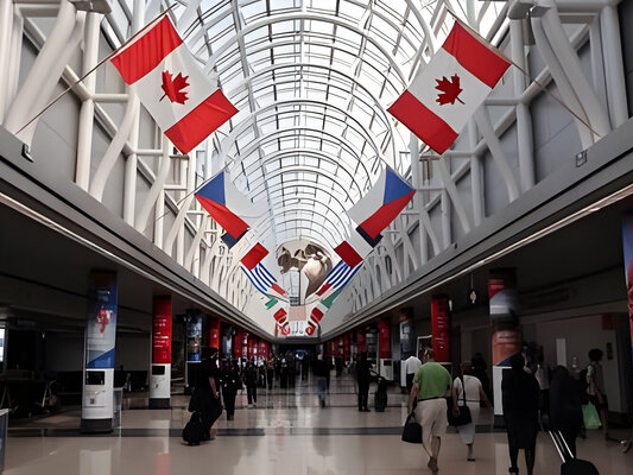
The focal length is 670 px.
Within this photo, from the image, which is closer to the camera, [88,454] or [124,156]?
[88,454]

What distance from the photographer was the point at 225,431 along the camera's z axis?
1536 centimetres

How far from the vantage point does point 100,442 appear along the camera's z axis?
44.4 feet

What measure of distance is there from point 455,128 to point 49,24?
7.65m

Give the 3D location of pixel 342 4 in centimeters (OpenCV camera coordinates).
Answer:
(113, -1013, 2899)

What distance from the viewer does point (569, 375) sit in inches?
319

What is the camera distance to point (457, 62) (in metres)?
11.2

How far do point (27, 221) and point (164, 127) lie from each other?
2.81 metres

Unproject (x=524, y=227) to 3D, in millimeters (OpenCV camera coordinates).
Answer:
(3603, -175, 11594)

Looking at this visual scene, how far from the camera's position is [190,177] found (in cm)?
2535

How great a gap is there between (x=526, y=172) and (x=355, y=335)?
152 feet

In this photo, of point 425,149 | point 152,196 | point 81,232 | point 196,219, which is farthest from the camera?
point 196,219

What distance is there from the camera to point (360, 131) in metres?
40.5

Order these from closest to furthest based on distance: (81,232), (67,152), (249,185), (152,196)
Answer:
1. (81,232)
2. (67,152)
3. (152,196)
4. (249,185)

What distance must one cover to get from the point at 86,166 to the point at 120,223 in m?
1.62

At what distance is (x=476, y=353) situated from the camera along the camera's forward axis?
89.9 ft

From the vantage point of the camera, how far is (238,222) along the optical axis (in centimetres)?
1798

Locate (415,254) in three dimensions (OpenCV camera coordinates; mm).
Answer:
(4045, 706, 27425)

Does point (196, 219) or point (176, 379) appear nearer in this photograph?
point (196, 219)

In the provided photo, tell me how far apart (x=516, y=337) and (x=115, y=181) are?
10840 mm

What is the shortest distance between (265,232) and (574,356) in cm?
4810

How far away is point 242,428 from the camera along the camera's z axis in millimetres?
16055
